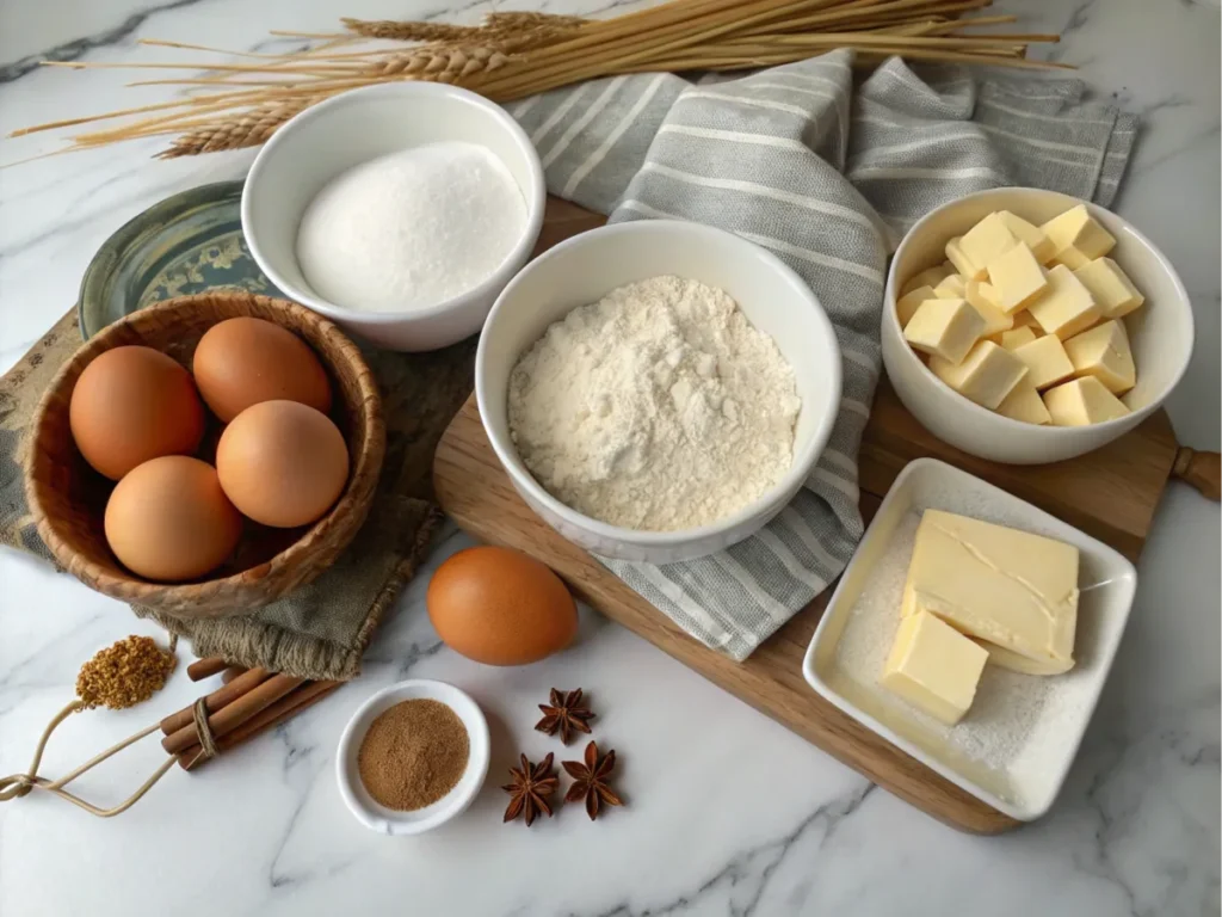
Do you know how wide the wooden bowl at (260, 546) is, in centimeters?
Roughly 13.6 cm.
The white ceramic bowl at (645, 262): how wide, in centimeters?
Roughly 14.0 cm.
How wide is the square white dish at (1005, 703), for grasping purposes, in centimeters?
Roughly 11.4 cm.
Quick one: is the white bowl of flour at (656, 389) under 9 cm wide? Yes or no?
No.
If you measured straight from the white bowl of flour at (656, 389) to the gray and white striped cloth at (822, 227) with a ruler, what would you get, in centimeters?
Roughly 11.6 cm.
